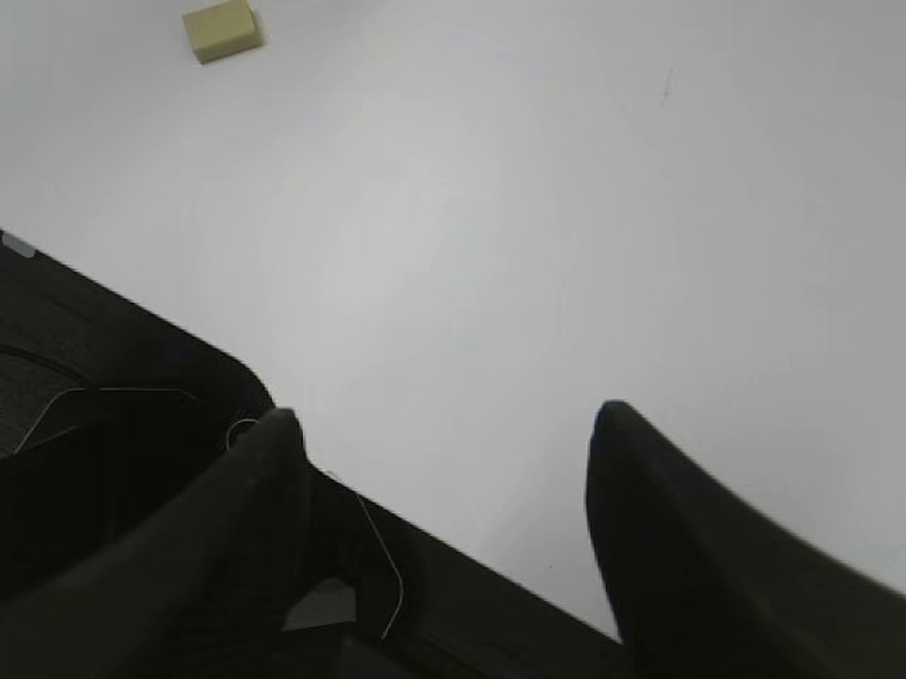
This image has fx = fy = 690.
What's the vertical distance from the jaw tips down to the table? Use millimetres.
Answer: 173 mm
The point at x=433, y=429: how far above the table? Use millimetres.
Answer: 0 mm
